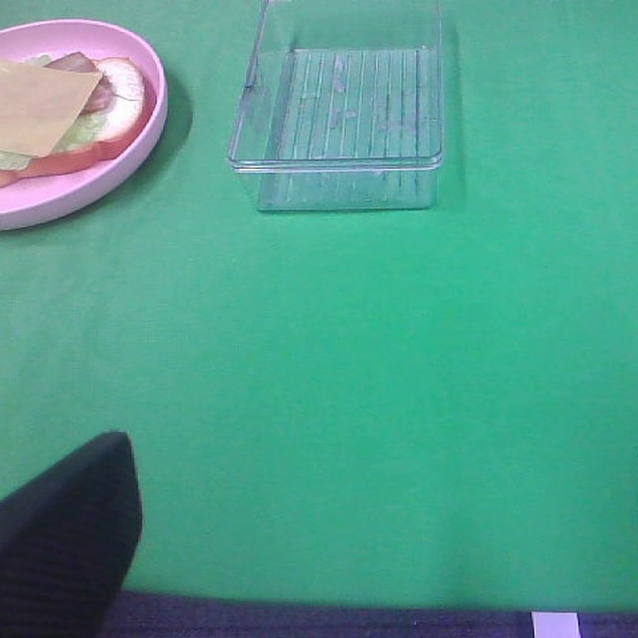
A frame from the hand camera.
[request] For the fingers to point straight at the bread slice, how much horizontal and vertical travel is needed? (Unit: centimetres)
[reply] Shift 16.9 centimetres to the left and 2.3 centimetres up.
[request] Do we move right or left to line up with the plate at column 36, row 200?
[reply] Left!
[request] What's the approach distance from the fingertips to the bread slice? (Unit: centimetres)
[reply] Around 38.9 centimetres to go.
